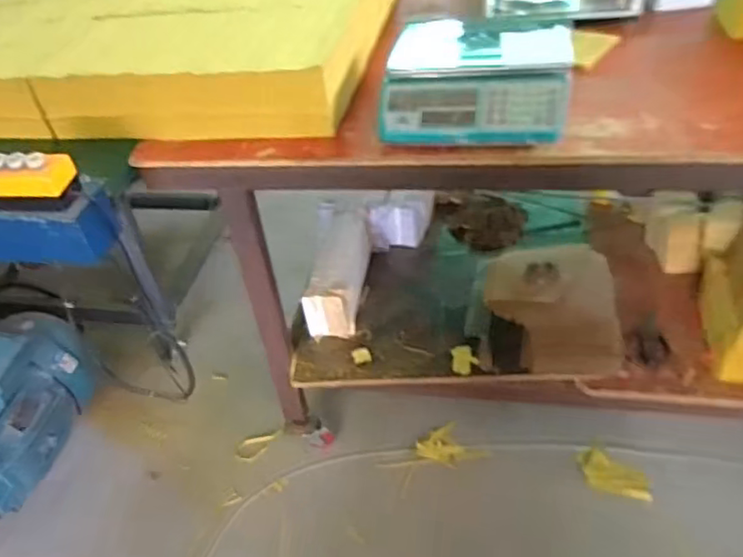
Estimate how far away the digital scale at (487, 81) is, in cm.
104.6
